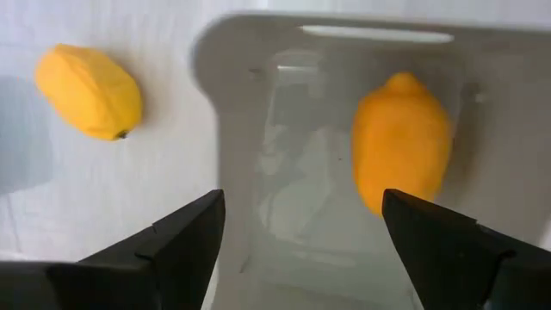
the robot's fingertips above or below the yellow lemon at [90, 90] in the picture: below
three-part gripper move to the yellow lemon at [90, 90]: left by 12.4 centimeters, up by 3.6 centimeters, forward by 7.4 centimeters
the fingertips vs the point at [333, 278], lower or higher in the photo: higher
